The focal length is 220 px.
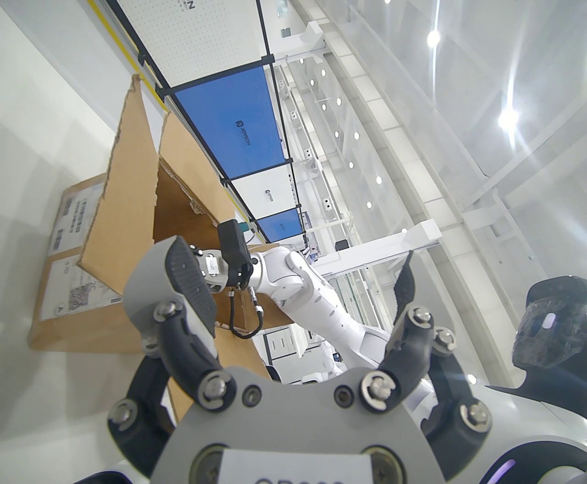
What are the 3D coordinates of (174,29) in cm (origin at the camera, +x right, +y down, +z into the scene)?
(-103.2, -174.2, 165.7)

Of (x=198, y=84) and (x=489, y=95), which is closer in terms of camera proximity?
(x=198, y=84)

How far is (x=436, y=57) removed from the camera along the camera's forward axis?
3.73m

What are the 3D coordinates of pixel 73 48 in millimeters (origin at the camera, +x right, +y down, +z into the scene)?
(-1306, -1118, 1101)

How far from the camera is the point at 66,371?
24.9 cm

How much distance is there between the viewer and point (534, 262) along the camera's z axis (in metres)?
3.53

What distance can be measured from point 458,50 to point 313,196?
435.8 cm

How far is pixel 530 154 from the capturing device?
9.815 feet

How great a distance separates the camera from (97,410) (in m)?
0.27

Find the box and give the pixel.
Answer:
(92,334)

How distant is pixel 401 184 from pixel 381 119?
1.63m

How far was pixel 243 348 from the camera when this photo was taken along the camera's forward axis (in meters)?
0.40

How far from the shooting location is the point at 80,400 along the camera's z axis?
255 mm

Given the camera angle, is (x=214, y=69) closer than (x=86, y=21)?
No

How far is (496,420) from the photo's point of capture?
1.008 feet

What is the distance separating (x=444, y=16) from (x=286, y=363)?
5991 mm

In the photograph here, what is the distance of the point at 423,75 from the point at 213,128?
4283 mm

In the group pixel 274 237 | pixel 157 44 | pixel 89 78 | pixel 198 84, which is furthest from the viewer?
pixel 274 237
